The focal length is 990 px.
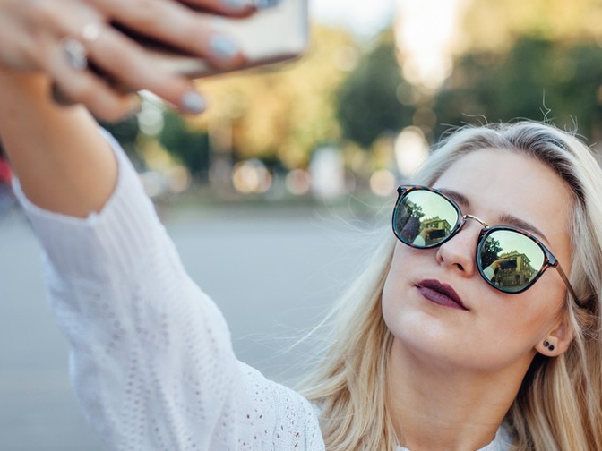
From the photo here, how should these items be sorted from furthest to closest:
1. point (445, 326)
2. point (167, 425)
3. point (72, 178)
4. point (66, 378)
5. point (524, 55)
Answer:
point (524, 55) → point (66, 378) → point (445, 326) → point (167, 425) → point (72, 178)

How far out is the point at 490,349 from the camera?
1988 millimetres

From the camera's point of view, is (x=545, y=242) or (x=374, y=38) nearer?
(x=545, y=242)

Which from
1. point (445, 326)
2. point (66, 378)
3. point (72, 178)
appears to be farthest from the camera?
point (66, 378)

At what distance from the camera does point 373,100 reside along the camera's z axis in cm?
5339

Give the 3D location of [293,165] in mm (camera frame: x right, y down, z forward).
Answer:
(-440, -3630, 59885)

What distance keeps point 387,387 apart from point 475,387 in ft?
0.62

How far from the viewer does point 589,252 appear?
217cm

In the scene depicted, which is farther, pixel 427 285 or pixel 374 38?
pixel 374 38

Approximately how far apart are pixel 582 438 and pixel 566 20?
153ft

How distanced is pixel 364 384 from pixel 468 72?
52.2m

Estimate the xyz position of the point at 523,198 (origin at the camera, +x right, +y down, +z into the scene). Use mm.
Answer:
(481, -59, 2116)

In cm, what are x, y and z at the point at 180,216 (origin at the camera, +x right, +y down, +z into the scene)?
(-532, -41, 4463)

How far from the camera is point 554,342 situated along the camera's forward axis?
2.22 m

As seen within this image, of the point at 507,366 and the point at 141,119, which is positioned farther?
the point at 141,119

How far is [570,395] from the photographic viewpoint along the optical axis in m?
2.24

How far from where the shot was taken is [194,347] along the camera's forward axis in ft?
4.79

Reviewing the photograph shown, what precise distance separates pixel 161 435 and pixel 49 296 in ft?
0.87

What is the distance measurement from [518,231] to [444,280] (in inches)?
7.7

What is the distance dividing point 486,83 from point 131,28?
5198 cm

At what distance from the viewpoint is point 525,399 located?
2.30m

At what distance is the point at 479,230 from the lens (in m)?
2.02

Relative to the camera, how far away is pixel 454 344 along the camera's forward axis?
6.34 feet
